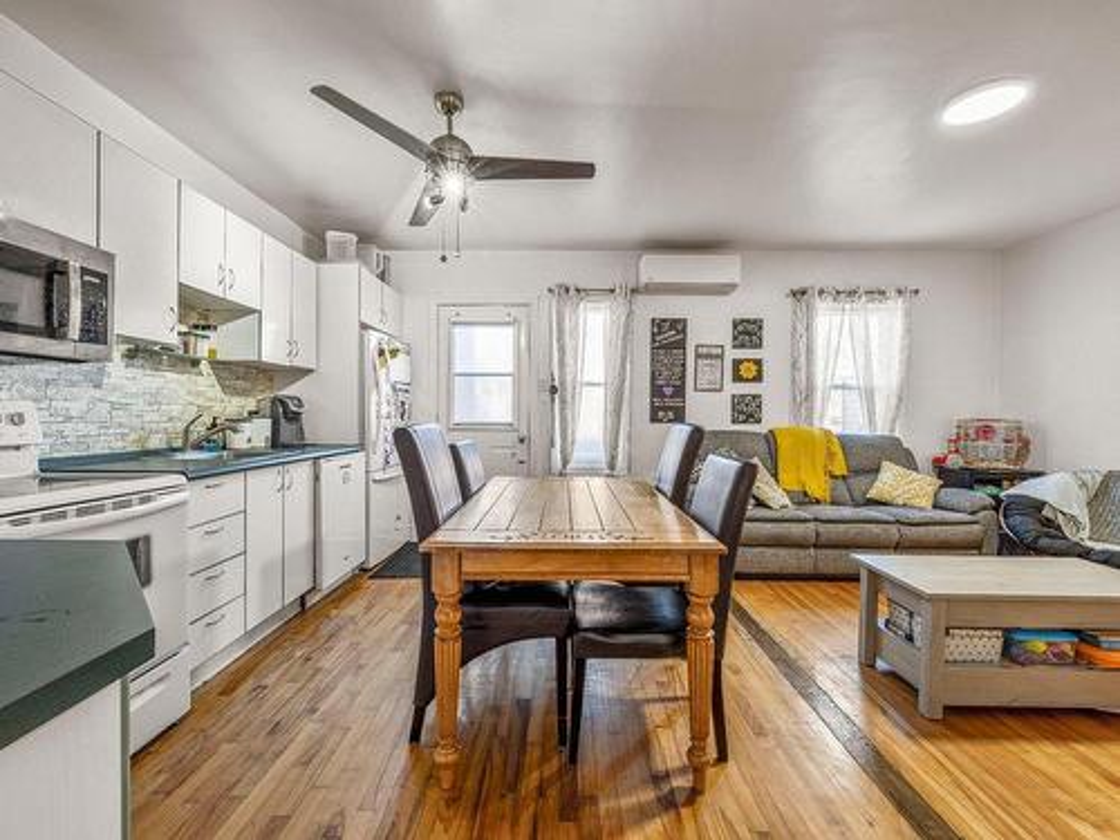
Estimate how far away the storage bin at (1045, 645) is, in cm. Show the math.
Edge pixels: (1003, 647), (1077, 647)
Actual size ≈ 28.5 cm
Apparent size = 1077 - 1003 = 74 px
Focal length ≈ 560 px
Depth = focal length * actual size / apparent size = 560 * 28.5 / 74 = 215.7 cm
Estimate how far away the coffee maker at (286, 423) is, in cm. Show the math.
Edge pixels: (286, 394), (286, 447)
Actual size ≈ 33.7 cm
Apparent size = 447 - 394 = 53 px
Depth = focal length * actual size / apparent size = 560 * 33.7 / 53 = 356.1 cm
